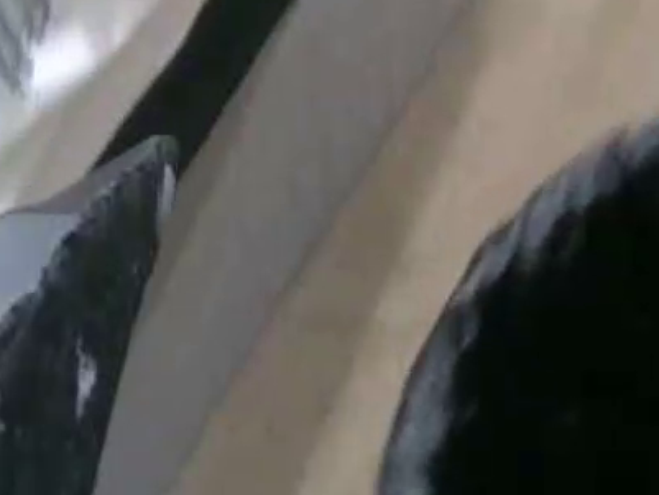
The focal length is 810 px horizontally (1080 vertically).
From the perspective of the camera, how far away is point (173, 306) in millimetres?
526

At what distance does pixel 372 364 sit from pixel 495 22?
35.3cm

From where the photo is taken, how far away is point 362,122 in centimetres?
70.7

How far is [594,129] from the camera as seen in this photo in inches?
27.41

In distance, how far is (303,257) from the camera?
0.676 metres

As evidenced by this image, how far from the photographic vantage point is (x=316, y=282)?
0.695m

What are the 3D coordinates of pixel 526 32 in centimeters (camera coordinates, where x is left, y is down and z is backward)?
(-20.5, -16.7, -80.6)

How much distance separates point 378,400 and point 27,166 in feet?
1.104

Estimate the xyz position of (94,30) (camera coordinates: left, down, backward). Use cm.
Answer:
(10.0, -7.0, -34.9)

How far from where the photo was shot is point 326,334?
25.84 inches

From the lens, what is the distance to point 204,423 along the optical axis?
595mm

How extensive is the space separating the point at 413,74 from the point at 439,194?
0.110m

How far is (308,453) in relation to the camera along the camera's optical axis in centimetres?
59.7

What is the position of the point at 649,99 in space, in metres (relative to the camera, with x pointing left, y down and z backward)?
(-0.289, -0.100, -0.696)

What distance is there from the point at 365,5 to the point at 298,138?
0.119 meters

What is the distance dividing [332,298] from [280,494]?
0.140 m

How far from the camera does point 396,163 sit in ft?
2.469
